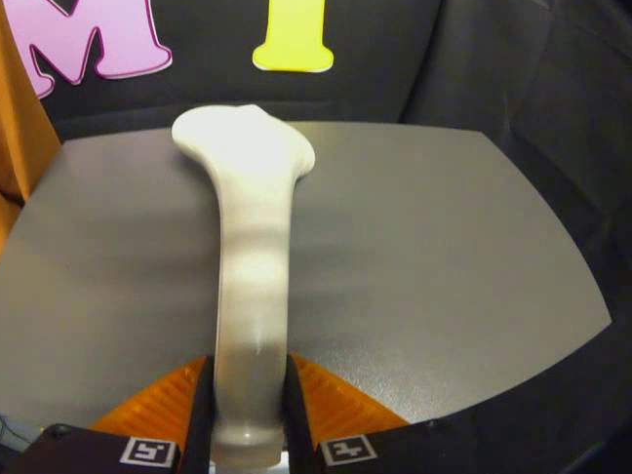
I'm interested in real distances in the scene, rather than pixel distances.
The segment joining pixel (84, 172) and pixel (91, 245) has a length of 11 cm.
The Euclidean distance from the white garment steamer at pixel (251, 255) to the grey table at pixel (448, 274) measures 14 cm.
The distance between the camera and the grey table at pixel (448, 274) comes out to 21 cm.
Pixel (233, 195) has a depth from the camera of 18 cm.
